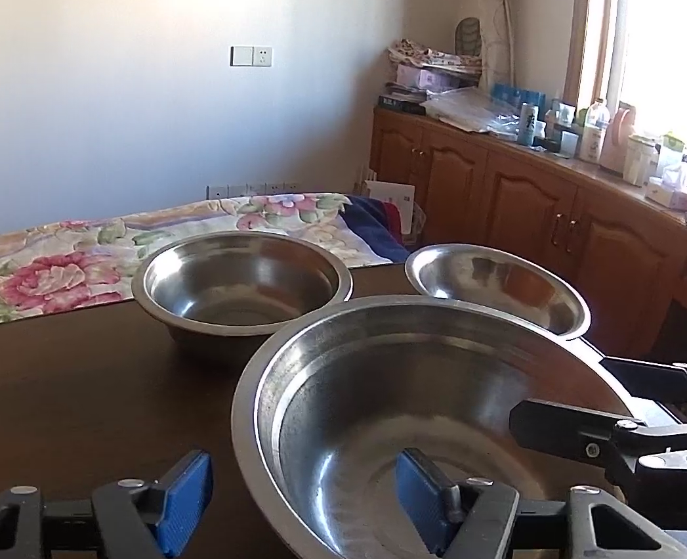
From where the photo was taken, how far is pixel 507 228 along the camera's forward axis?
60.61 inches

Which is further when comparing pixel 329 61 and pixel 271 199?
pixel 329 61

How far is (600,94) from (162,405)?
6.310 ft

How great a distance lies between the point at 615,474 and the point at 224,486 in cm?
16.1

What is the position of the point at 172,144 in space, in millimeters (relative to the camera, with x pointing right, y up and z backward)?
(-677, 563, -1842)

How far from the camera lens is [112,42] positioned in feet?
5.106

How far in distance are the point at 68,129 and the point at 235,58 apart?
0.713 meters

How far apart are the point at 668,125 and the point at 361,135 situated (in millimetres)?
1328

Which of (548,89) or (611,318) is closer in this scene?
(611,318)

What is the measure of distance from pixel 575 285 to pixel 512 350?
123.4cm

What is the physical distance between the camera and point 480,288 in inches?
13.86

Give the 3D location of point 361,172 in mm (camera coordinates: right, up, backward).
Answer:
(86, 504, -2263)

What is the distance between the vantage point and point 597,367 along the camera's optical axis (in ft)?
0.638

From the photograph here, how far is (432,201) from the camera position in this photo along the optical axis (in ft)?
6.154

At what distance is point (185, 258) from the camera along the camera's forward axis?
30.8 cm

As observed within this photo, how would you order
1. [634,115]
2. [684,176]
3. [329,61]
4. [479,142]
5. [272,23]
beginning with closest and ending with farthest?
[684,176]
[634,115]
[479,142]
[272,23]
[329,61]

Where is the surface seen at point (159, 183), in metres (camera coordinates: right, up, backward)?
(-0.744, 0.409, -1.881)

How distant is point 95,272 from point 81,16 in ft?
4.004

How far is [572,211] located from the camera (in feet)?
4.219

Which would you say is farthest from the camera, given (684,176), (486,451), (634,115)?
(634,115)

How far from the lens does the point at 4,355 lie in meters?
0.255

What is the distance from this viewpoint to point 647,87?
1463 mm

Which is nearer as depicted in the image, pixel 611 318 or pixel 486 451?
pixel 486 451
